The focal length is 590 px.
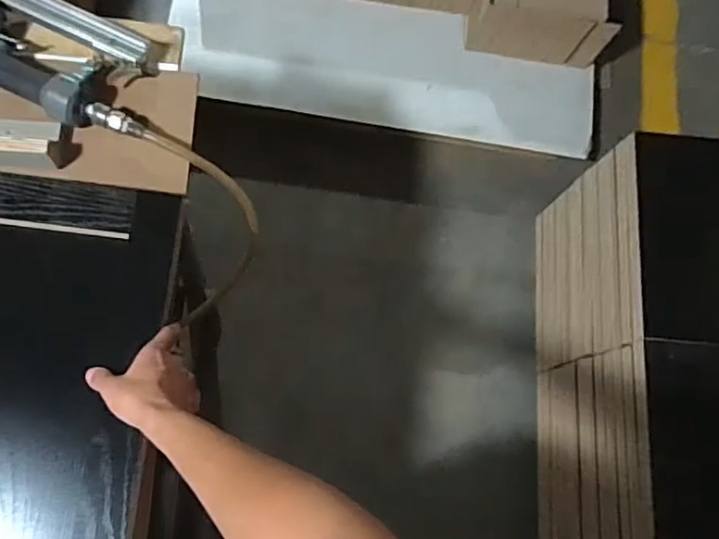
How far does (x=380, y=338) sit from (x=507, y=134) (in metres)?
0.648

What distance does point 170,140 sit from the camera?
70.7 cm

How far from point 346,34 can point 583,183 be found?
69.8 cm

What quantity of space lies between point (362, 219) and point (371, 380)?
1.333 ft

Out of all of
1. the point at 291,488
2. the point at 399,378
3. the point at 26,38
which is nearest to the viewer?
the point at 291,488

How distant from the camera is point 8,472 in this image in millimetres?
558

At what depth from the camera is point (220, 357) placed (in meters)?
1.414

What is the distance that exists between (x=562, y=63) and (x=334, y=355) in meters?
0.971

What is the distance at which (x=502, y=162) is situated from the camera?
167.7cm

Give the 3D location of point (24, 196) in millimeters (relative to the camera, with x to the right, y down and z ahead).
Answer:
(-385, -82, 647)

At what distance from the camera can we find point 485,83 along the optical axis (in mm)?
1660

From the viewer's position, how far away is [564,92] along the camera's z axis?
1676 millimetres

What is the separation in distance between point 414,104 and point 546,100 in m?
0.344

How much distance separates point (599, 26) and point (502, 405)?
3.187 feet

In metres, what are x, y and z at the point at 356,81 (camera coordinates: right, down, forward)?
(-0.019, -0.484, 1.610)

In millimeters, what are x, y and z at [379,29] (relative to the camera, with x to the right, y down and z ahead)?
(40, -607, 1603)

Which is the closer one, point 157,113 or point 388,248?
point 157,113

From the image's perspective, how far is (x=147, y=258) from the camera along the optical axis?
65.4cm

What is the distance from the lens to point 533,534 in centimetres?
132.7

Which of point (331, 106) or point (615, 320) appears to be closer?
point (615, 320)

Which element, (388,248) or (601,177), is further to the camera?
(388,248)

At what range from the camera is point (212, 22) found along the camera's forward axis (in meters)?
1.617

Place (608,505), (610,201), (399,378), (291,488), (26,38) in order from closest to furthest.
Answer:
1. (291,488)
2. (26,38)
3. (608,505)
4. (610,201)
5. (399,378)
